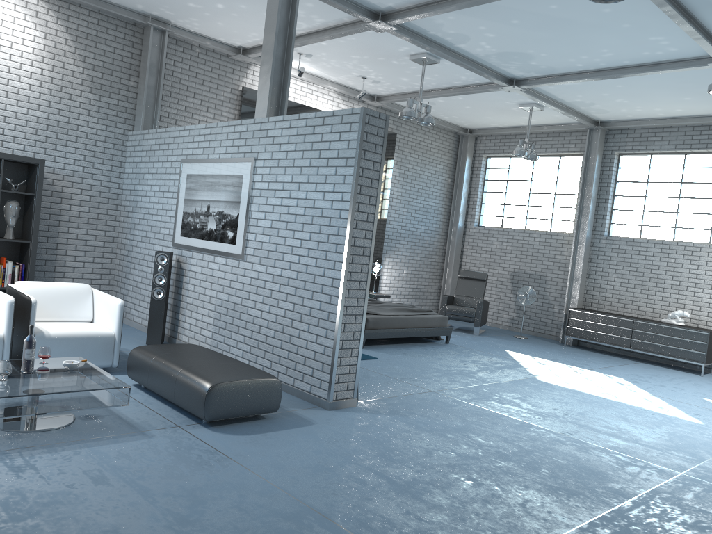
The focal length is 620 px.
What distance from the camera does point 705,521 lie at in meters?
3.69

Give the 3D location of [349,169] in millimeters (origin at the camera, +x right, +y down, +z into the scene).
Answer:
(-54, -804, 5077)

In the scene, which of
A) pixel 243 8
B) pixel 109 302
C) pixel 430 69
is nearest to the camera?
pixel 109 302

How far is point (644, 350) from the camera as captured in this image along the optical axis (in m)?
9.86

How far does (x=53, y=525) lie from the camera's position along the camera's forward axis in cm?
276

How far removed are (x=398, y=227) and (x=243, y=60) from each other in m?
4.51

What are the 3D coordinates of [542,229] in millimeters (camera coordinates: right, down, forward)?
(3646, -740, 12040)

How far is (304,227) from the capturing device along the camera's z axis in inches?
215

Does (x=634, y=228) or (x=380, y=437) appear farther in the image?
(x=634, y=228)

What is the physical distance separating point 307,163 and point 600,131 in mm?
7252

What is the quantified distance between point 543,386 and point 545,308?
15.8 ft

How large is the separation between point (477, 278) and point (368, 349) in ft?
13.4

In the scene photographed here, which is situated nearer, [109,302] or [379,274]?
[109,302]

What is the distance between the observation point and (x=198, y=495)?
10.6 feet

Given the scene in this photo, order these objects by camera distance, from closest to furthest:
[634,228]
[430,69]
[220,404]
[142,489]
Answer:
[142,489], [220,404], [430,69], [634,228]

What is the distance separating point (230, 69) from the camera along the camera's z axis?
9166mm

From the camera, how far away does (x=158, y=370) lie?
474 cm

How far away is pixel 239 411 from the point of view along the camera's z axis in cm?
444

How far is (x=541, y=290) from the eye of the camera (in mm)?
11765

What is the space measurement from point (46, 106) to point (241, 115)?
8.82 feet

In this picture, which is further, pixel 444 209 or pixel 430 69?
pixel 444 209

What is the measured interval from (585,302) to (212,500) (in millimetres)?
9349

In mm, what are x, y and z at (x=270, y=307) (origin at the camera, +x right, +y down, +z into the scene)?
(-794, 379, 5749)
